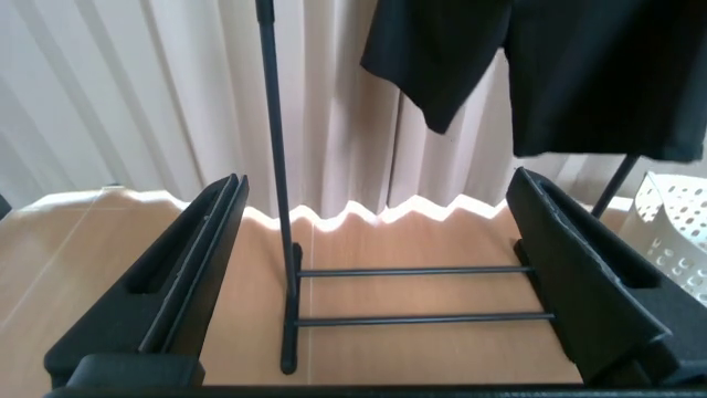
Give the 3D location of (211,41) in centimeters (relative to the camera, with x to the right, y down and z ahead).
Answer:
(-36.5, -42.2, 95.1)

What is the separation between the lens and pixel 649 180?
0.976m

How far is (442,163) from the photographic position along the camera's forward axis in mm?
1264

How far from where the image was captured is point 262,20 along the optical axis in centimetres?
54.3

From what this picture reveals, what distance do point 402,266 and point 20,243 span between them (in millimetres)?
1310

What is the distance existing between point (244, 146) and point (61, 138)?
0.586m

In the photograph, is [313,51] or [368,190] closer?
[313,51]

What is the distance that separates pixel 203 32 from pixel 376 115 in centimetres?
52.3

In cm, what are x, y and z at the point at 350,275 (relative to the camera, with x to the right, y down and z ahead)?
(0.4, 23.9, 114.9)

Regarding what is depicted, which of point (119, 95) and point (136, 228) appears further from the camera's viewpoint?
point (136, 228)

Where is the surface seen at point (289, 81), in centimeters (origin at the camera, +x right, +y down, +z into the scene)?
(-17.0, -34.1, 103.1)

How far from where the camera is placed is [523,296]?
1.106 meters

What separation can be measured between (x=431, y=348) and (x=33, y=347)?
1052 millimetres

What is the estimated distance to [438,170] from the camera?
1292mm

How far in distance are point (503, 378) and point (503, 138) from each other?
0.740m

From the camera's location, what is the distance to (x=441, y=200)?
1.366 metres

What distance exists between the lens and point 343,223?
1.342m

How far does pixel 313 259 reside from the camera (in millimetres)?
1206

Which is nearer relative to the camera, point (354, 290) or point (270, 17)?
point (270, 17)

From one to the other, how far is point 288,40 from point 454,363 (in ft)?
3.131

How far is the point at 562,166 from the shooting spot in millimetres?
1299

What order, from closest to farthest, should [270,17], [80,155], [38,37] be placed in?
[270,17] → [38,37] → [80,155]

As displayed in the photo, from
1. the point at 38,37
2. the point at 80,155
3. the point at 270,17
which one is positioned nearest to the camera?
the point at 270,17
